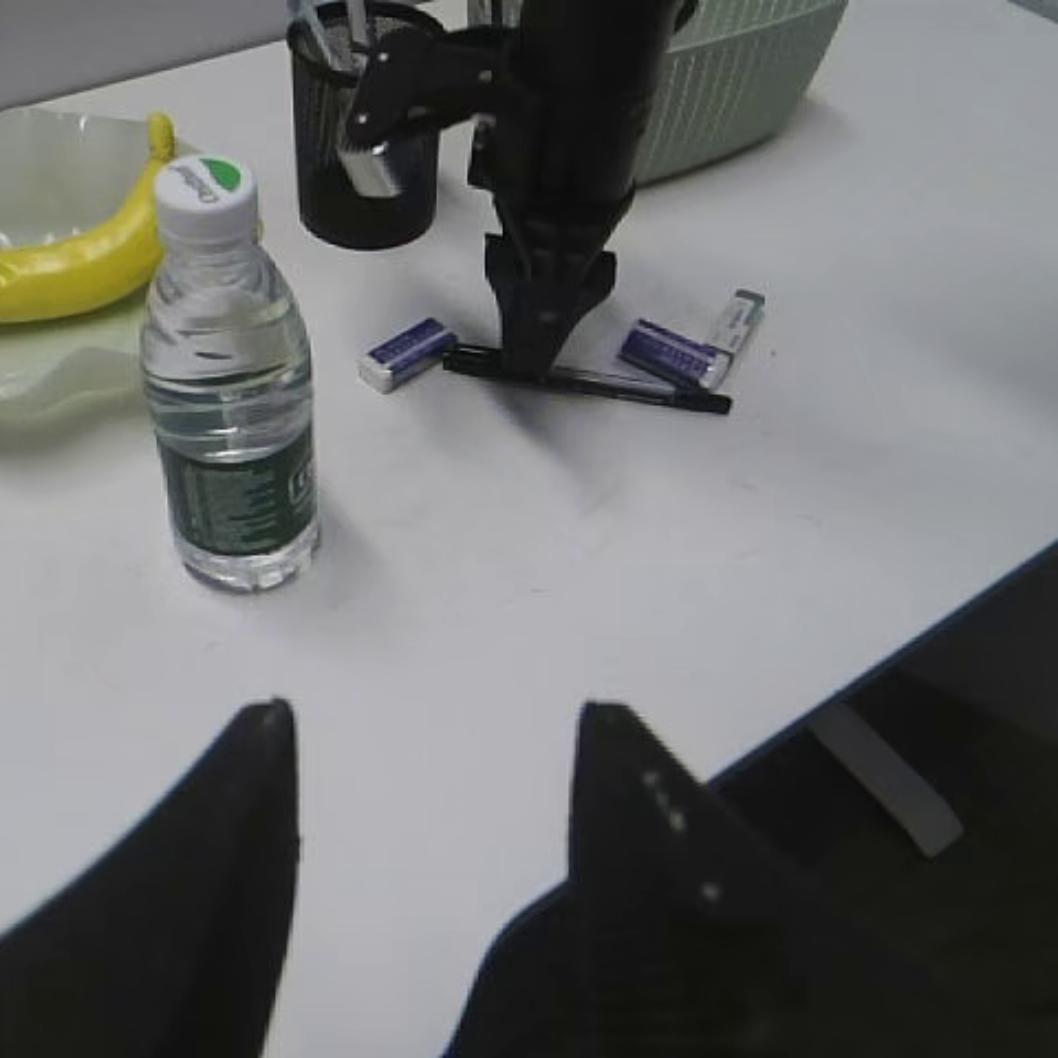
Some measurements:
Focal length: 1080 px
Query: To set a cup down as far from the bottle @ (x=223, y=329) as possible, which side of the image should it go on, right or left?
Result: right
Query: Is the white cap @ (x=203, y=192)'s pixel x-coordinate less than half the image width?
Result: yes
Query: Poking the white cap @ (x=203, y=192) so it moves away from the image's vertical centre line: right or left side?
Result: right
